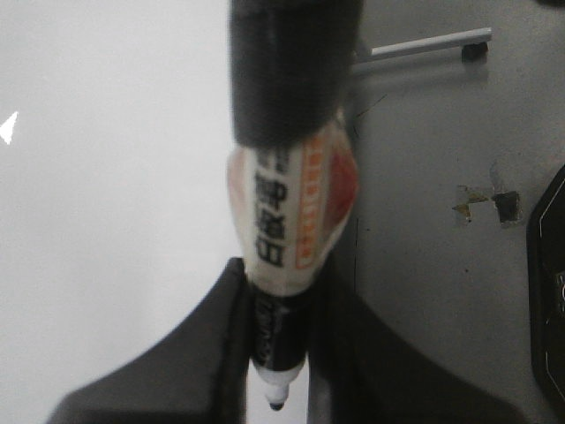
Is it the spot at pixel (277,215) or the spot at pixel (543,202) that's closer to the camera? The spot at pixel (277,215).
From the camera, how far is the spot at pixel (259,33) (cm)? Around 6.2 centimetres.
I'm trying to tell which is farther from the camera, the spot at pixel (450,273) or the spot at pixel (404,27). The spot at pixel (404,27).
